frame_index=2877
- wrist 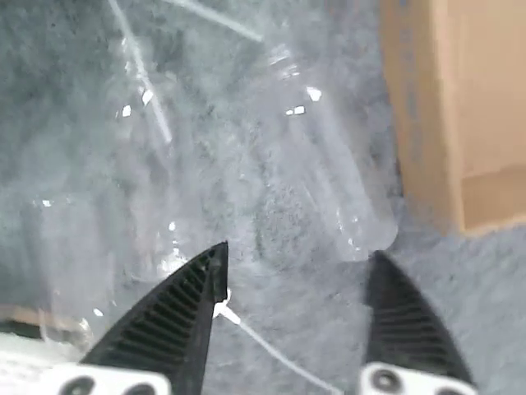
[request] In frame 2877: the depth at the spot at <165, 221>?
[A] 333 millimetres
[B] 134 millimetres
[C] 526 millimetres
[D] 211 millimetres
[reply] [D] 211 millimetres
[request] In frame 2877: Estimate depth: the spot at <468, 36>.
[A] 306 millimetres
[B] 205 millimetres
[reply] [B] 205 millimetres
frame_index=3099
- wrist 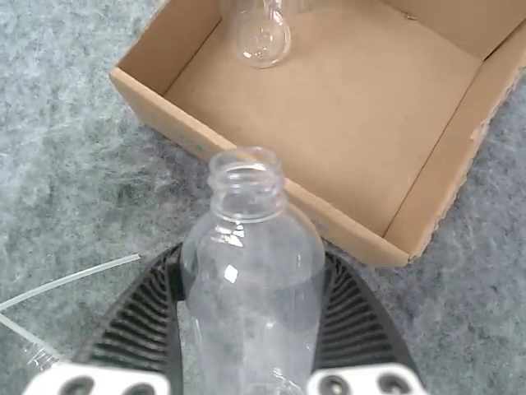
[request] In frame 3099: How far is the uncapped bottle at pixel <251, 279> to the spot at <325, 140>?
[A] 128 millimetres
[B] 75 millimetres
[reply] [A] 128 millimetres
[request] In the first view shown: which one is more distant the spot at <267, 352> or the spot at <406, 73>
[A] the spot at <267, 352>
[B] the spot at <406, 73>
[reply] [A] the spot at <267, 352>
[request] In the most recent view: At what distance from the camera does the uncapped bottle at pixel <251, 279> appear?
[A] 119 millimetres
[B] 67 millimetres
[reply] [A] 119 millimetres
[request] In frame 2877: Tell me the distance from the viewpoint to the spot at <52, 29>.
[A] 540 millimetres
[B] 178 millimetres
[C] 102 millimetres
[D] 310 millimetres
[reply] [B] 178 millimetres
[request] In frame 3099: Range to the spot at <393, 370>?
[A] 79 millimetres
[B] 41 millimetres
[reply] [A] 79 millimetres
